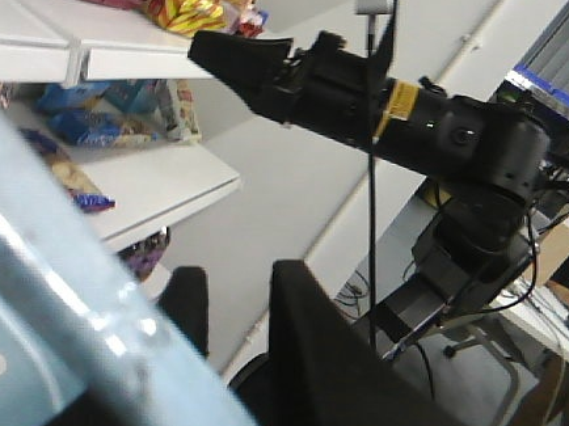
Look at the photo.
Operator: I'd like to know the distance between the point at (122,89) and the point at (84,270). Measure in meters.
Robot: Straight line: 1.389m.
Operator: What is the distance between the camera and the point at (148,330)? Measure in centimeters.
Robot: The camera is 7.2cm from the point at (148,330).
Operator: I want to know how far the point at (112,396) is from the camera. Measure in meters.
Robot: It's about 0.070m away.
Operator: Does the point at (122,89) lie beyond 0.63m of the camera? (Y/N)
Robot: Y
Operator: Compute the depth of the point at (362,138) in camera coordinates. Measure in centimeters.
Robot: 45.4cm or so.
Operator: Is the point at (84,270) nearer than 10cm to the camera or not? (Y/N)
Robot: Y
